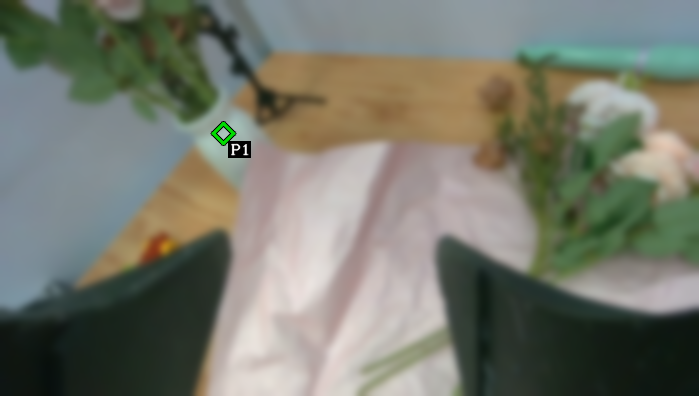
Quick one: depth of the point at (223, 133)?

Maybe 16.1 inches.

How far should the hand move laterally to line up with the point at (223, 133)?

Approximately 5.4 inches left.

